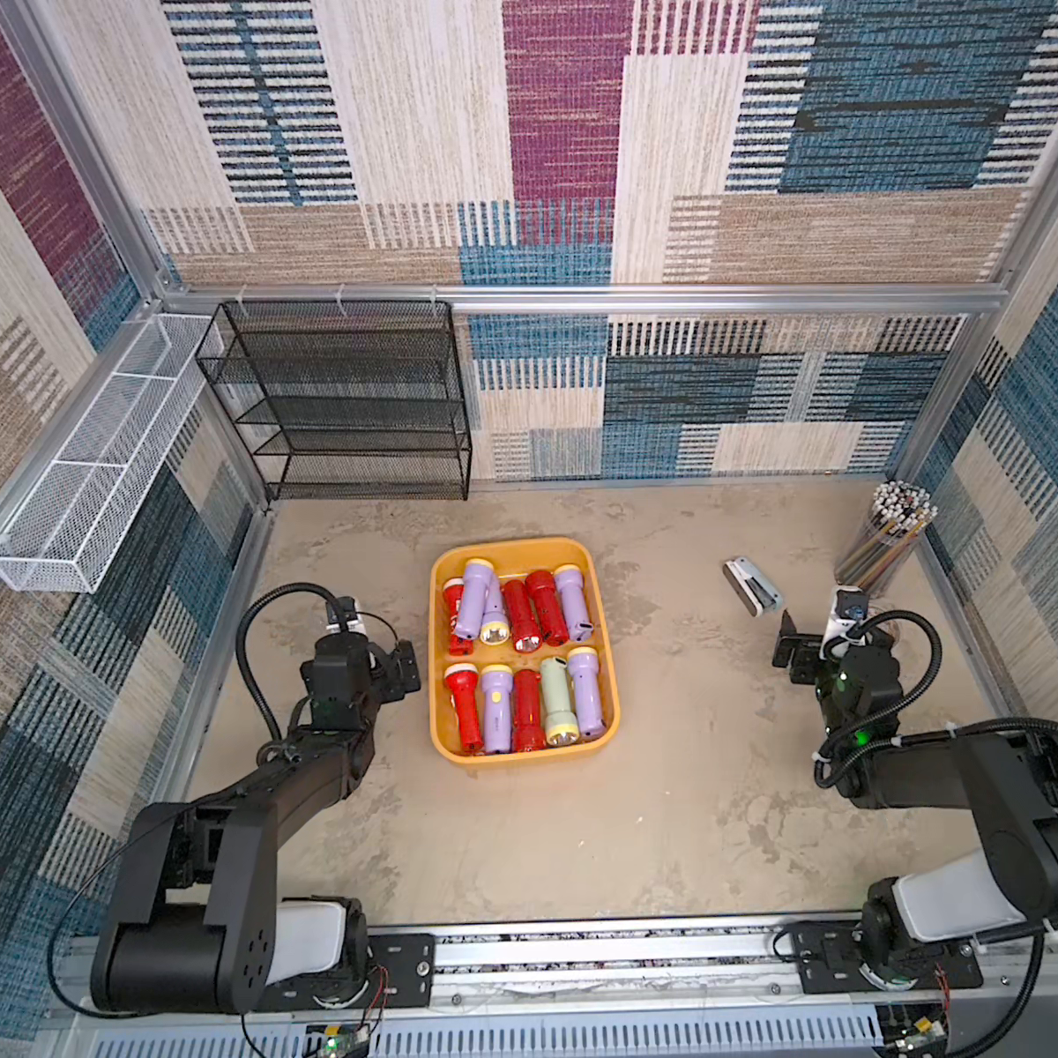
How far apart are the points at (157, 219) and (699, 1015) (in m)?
1.17
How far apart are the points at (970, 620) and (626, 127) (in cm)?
89.4
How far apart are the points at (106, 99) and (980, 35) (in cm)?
98.6
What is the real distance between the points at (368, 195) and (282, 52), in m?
0.16
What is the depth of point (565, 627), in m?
1.00
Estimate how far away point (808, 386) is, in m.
1.12
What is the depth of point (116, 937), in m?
0.43
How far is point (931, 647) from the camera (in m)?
0.69
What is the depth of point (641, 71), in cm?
75.2
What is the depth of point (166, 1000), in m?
0.42
